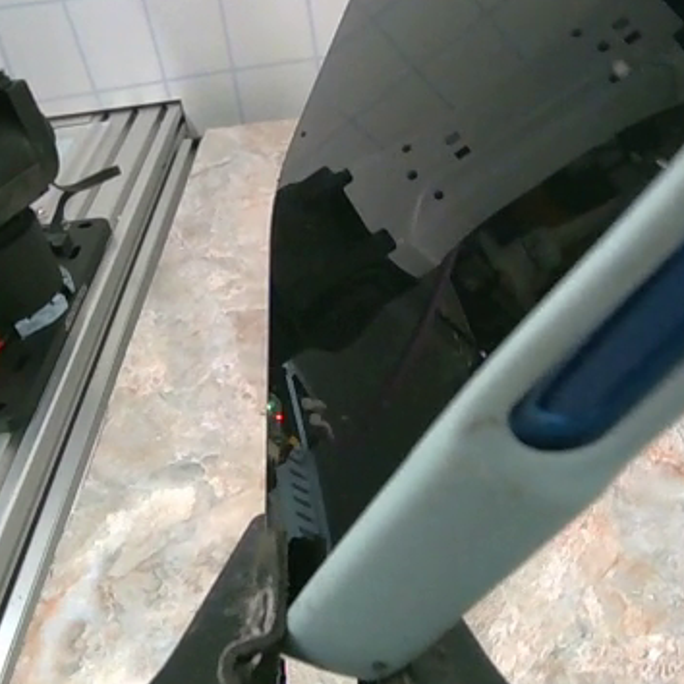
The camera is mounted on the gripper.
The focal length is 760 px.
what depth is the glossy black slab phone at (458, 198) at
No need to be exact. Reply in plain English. The glossy black slab phone at (458, 198) sits about 125 mm away.
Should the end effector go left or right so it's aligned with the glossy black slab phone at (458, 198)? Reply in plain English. I'd say right.
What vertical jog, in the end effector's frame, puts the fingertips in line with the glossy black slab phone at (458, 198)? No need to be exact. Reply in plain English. Estimate: 30 mm up.
